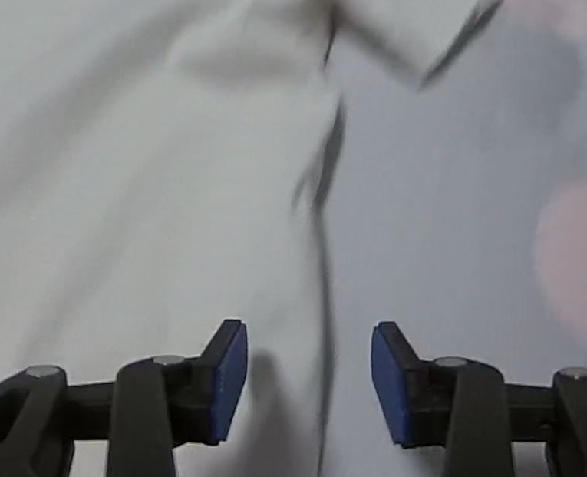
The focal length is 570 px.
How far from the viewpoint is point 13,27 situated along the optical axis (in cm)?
27.6

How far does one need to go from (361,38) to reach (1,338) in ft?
0.671

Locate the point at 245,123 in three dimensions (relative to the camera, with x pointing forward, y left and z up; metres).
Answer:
(0.238, 0.020, 0.048)

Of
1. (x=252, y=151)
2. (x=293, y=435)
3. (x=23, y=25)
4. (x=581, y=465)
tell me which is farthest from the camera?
(x=23, y=25)

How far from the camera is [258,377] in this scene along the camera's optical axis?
0.640ft

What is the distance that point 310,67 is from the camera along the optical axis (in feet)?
0.812

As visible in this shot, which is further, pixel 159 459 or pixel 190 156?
pixel 190 156

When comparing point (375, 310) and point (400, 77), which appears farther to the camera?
point (400, 77)

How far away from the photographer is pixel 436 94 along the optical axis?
9.31 inches

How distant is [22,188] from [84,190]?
0.031m

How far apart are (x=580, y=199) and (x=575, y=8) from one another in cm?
11.4

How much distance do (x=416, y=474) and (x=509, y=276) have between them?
3.13 inches

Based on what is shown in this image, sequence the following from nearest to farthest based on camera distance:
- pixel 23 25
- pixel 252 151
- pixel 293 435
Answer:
pixel 293 435, pixel 252 151, pixel 23 25

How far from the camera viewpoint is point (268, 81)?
0.246 m

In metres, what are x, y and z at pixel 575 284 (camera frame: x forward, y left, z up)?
(0.197, -0.106, -0.019)

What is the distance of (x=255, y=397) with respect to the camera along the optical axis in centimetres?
19.2

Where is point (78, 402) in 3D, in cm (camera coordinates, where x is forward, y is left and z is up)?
(8.9, 3.6, -2.8)

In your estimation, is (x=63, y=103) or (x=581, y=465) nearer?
(x=581, y=465)

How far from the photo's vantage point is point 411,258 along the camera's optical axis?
208 millimetres

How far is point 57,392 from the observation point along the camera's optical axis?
8.4 cm

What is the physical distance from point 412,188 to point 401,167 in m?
0.010

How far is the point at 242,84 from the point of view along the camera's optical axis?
24.7 cm

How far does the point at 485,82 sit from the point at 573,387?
0.185 metres
